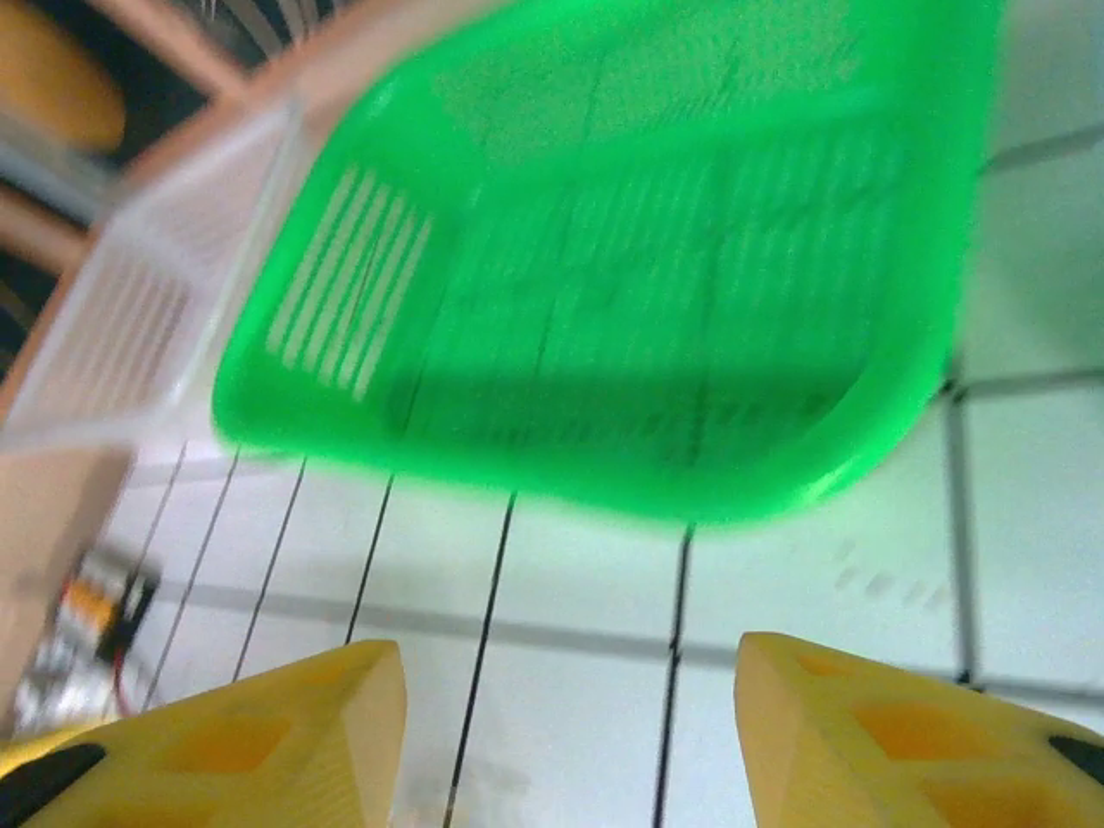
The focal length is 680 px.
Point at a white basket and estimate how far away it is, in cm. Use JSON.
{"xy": [140, 332], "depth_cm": 67.9}
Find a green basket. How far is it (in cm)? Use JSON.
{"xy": [623, 254], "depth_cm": 36.7}
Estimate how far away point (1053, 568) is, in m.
0.21
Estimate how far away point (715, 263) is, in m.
0.33
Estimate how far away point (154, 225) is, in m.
0.67
